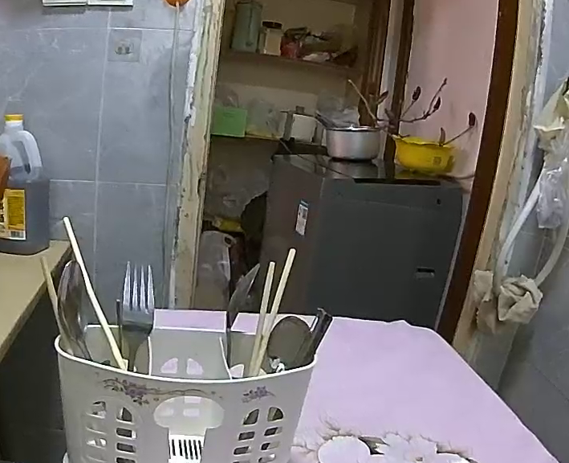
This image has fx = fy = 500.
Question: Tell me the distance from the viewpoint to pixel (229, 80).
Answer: around 86.0 inches

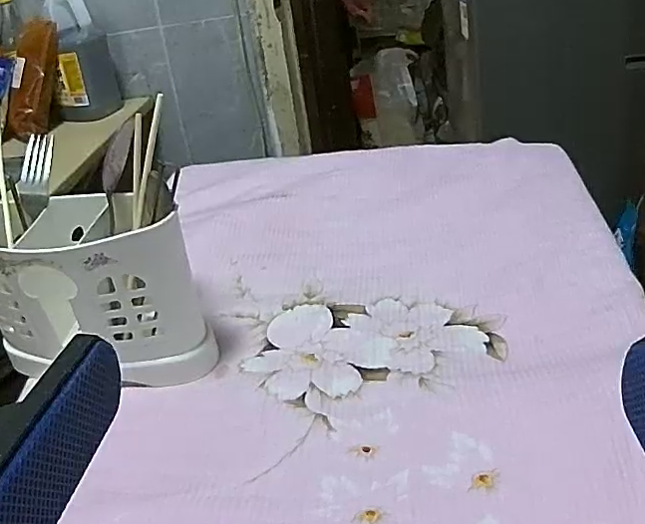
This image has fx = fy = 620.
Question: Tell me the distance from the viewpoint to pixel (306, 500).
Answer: around 13.4 inches

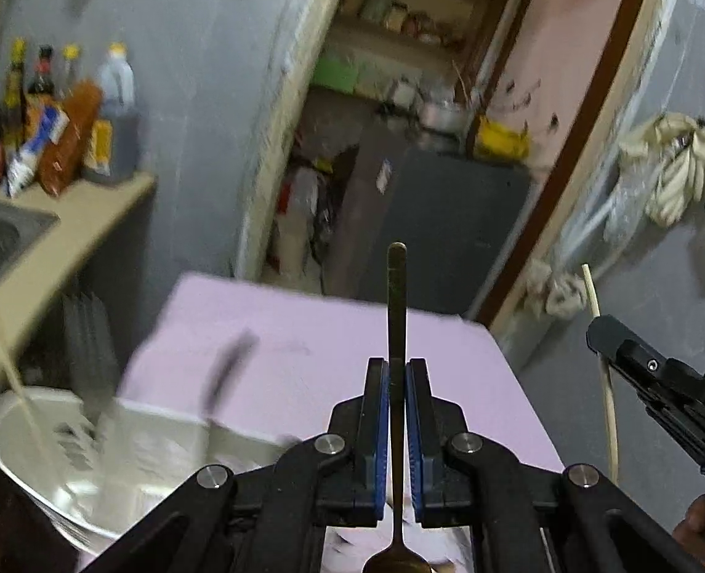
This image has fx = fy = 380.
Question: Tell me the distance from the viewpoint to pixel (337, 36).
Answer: around 63.8 inches

